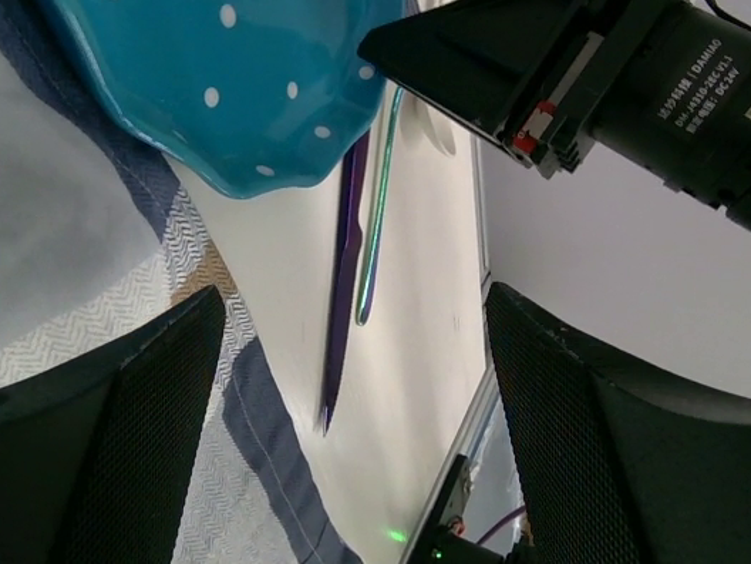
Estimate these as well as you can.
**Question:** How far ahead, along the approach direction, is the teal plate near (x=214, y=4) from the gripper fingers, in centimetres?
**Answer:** 9.4 centimetres

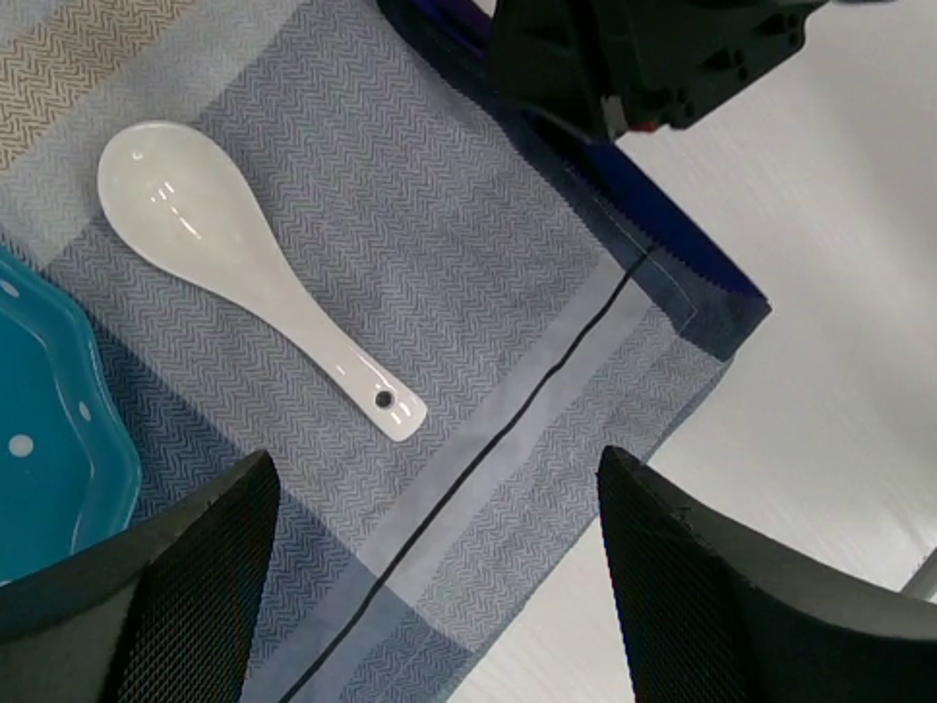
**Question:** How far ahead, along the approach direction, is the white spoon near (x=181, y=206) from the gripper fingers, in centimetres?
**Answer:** 11.5 centimetres

